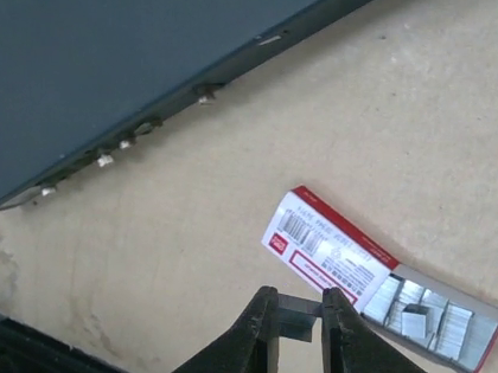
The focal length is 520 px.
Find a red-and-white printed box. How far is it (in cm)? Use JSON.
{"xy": [448, 325], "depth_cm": 25.2}
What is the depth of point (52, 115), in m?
0.30
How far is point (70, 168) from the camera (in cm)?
33.4
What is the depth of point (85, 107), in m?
0.28
